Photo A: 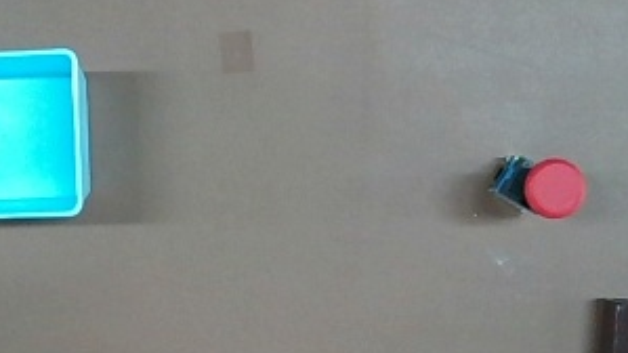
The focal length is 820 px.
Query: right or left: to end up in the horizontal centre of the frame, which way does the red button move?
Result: left
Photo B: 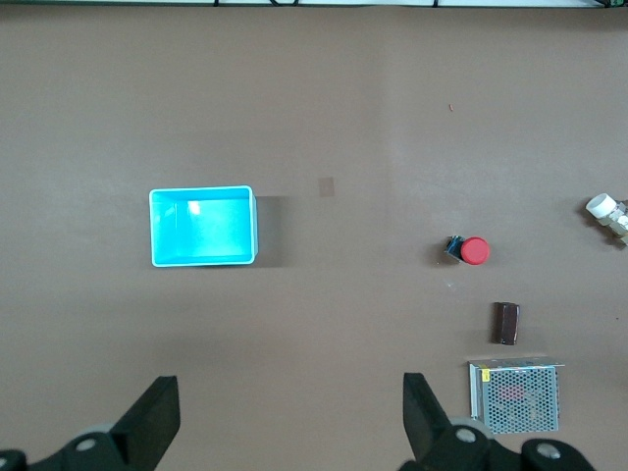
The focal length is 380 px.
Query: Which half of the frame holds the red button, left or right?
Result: right
